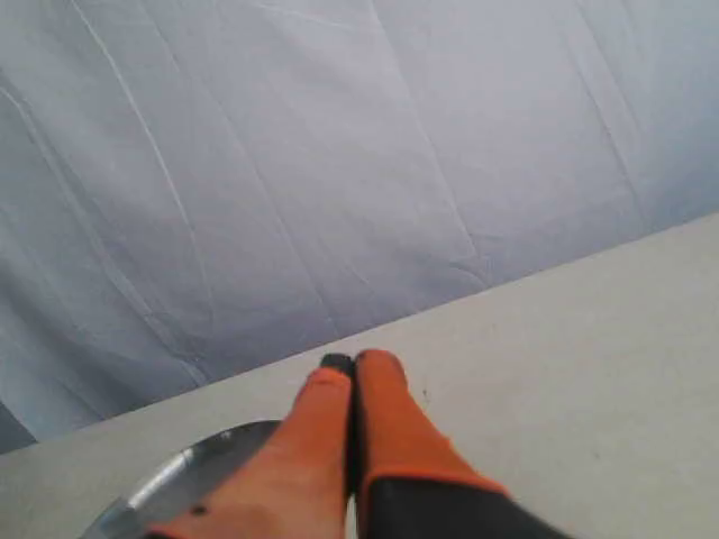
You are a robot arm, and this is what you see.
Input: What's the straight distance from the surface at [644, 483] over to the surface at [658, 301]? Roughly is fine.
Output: They're about 23 cm apart.
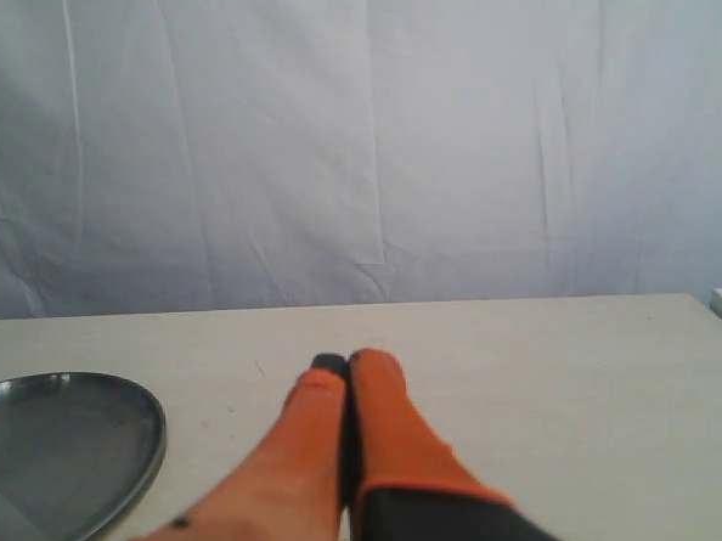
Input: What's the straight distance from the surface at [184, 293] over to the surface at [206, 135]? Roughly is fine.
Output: They're about 23 cm apart.
